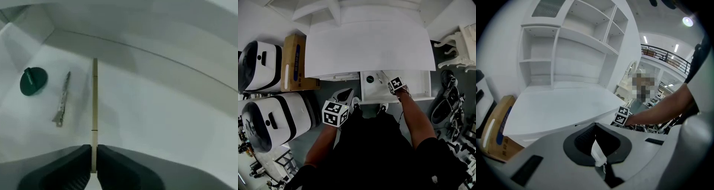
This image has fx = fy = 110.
distance the dark green round disc located at (33, 81) to the surface at (128, 10)	178mm
the dark green round disc located at (33, 81) z distance from camera	150mm
depth at the drawer floor located at (176, 121)	151mm
the surface at (65, 112) distance to camera	150mm
the surface at (128, 10) depth estimate	132mm
distance from camera to the surface at (145, 128)	147mm
Distance (the surface at (111, 36), the drawer floor located at (176, 121))	164mm
the surface at (85, 32) depth value	195mm
